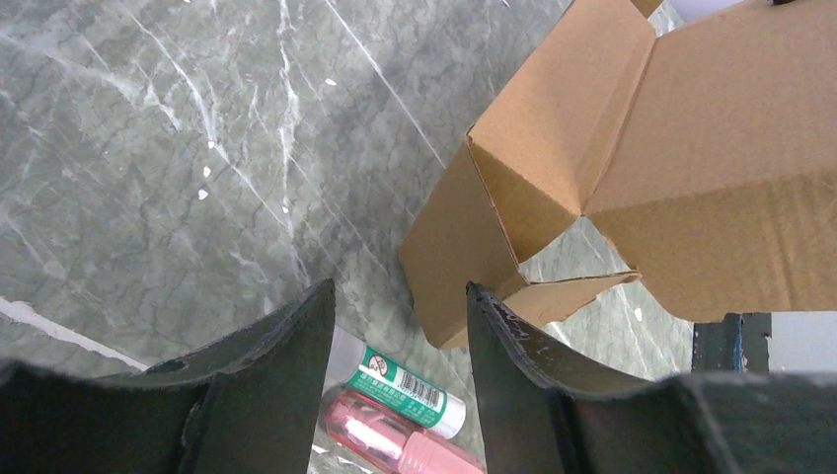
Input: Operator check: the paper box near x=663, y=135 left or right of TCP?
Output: Right.
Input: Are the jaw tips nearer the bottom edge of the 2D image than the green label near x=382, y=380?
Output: No.
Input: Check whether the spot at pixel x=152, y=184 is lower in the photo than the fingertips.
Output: No.
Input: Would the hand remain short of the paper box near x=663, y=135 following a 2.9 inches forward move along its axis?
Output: No.
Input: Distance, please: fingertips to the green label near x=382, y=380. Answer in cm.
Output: Around 5.5 centimetres.
